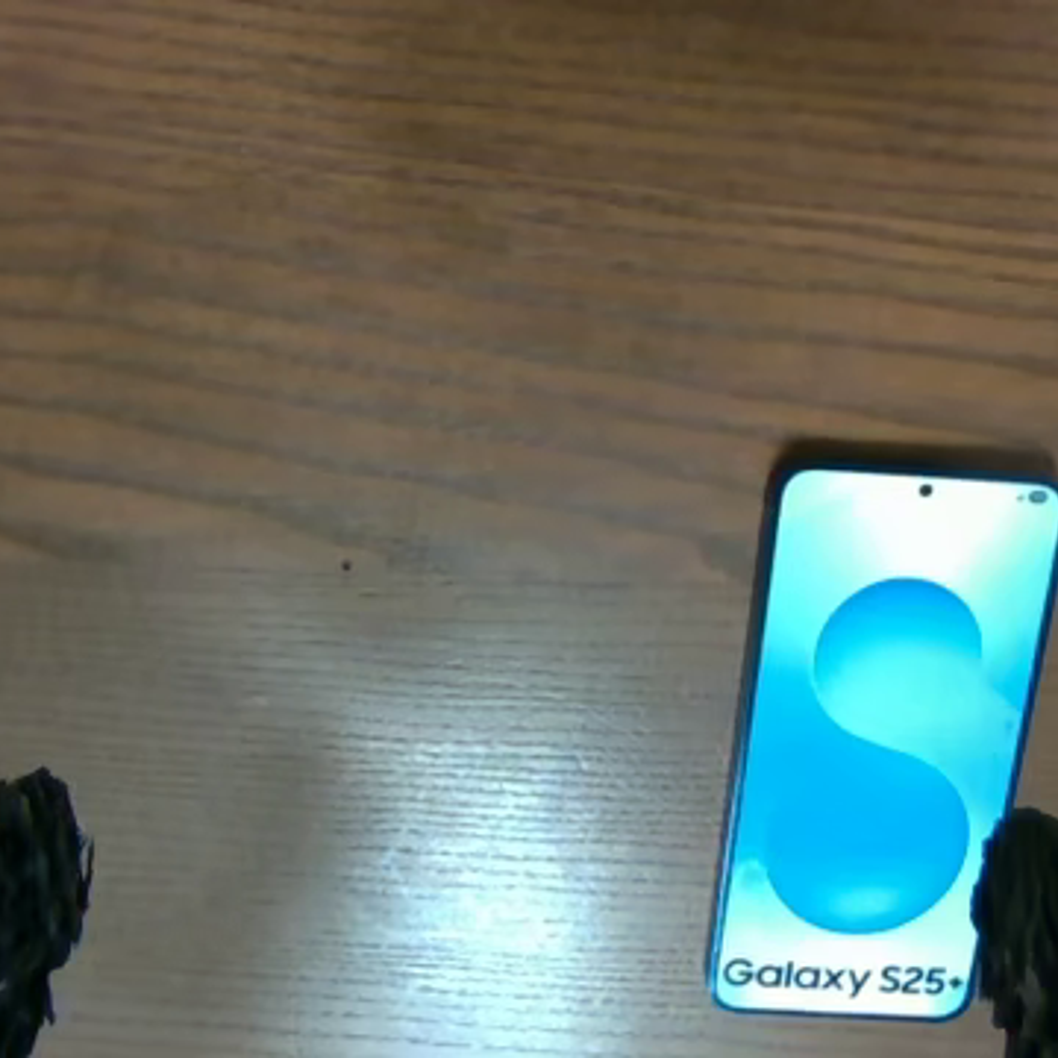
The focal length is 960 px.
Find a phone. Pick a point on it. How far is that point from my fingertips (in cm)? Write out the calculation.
Where the fingertips would meet: pixel (521, 867), depth ≈ 9.5 cm
Phone: pixel (912, 556), depth ≈ 23.9 cm
Ahead = object depth − fingertip depth = 23.9 − 9.5 = 14.4 cm
Right of the fingertips ≈ 9.7 cm
Down from the fingertips ≈ -2.7 cm
Straight-line distance = √(ahead² + right² + down²) = √(14.4² + 9.7² + (-2.7)²) = 17.6 cm
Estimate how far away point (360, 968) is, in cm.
27.0
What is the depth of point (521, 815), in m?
0.260
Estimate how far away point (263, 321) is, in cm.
22.9
